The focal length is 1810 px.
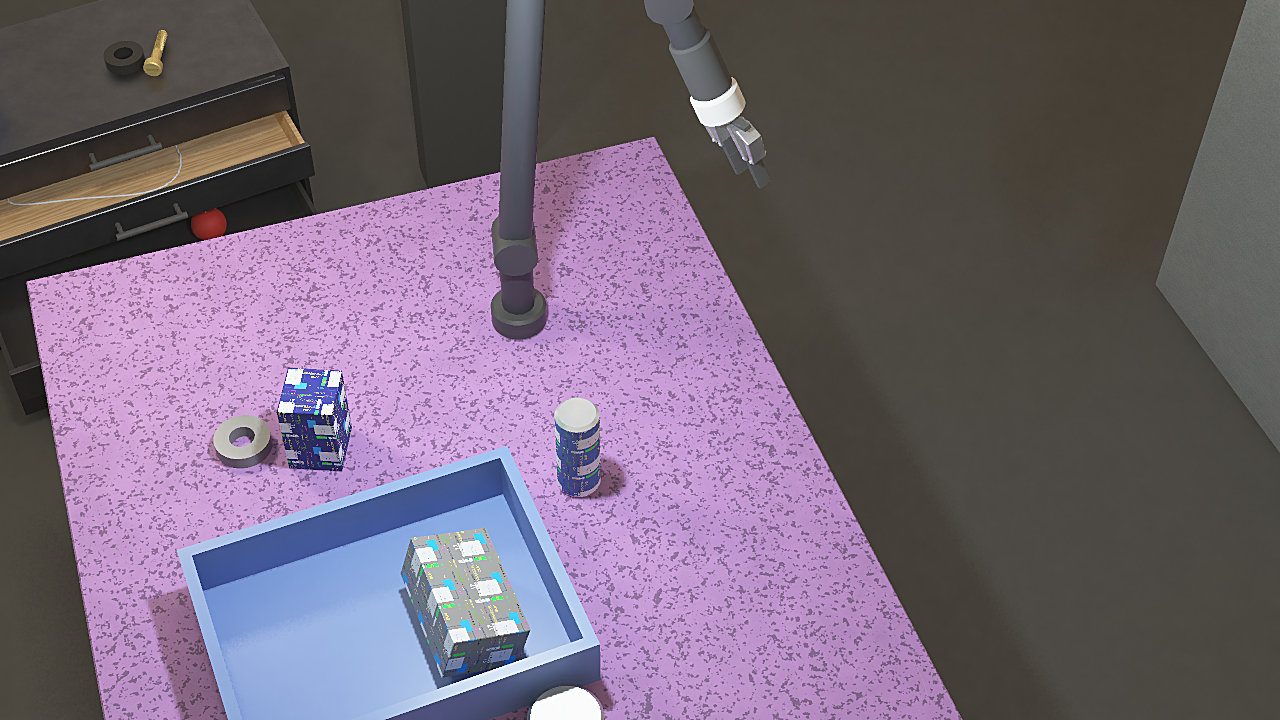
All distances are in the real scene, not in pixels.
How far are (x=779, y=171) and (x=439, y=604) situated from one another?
170.1cm

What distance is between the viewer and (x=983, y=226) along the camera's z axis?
3408 mm

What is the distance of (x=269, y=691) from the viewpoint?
2.03 meters

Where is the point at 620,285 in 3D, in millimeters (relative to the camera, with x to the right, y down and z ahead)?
(-26, -101, 2449)

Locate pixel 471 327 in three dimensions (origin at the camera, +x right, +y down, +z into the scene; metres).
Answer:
(-0.223, -0.043, 2.396)

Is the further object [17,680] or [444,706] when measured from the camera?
[17,680]

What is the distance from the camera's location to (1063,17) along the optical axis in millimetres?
3821

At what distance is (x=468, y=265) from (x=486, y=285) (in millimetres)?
46

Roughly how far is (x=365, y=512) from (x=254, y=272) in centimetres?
48.6

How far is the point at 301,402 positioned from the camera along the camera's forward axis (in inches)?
85.24

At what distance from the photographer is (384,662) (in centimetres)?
205.5

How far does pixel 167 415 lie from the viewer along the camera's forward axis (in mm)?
2294

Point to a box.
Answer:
(464, 602)

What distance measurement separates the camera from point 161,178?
3105 millimetres

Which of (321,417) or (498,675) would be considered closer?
(498,675)

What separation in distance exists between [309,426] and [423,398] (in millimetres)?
189

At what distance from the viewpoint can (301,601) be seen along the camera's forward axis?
2108 mm

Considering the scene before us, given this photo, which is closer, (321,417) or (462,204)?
(321,417)
